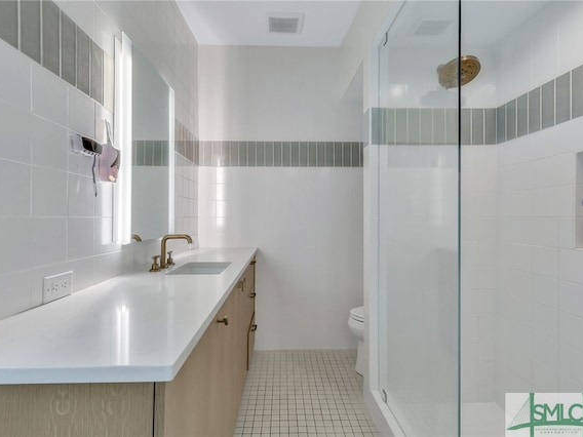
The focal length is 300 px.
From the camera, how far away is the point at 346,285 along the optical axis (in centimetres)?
279

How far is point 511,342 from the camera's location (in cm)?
197

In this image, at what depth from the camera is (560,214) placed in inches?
64.6

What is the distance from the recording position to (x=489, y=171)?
2104 mm

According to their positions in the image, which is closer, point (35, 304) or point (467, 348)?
point (35, 304)

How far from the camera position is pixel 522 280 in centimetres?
189

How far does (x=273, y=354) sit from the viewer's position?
2.69m

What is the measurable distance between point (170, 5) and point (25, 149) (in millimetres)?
1743

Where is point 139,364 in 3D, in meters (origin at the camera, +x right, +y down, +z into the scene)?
(-0.31, 0.30, 0.60)

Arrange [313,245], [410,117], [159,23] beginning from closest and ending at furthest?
[410,117] < [159,23] < [313,245]

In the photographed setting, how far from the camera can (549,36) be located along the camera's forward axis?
1.72m

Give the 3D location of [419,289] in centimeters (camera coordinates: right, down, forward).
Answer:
(59, 33, 141)

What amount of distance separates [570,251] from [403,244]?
839 millimetres

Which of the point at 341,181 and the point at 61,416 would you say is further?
the point at 341,181

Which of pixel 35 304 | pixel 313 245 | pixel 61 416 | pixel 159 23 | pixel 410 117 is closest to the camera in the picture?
pixel 61 416

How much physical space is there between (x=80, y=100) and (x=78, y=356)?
983 millimetres

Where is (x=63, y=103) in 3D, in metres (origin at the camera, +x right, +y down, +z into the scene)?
(-0.81, -0.41, 1.05)

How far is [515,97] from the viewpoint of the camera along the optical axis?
1.96 metres

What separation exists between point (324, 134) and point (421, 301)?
183 centimetres

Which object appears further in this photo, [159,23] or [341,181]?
[341,181]

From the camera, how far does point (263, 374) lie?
2.33 metres

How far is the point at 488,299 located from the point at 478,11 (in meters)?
1.83

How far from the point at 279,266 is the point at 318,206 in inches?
25.6
